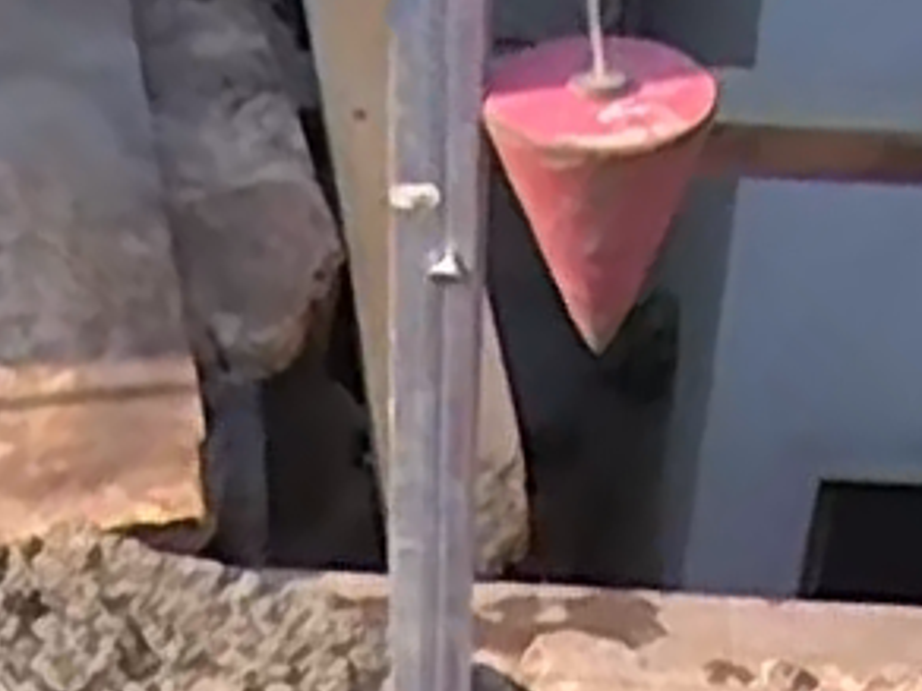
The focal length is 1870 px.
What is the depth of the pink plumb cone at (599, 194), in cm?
35.2
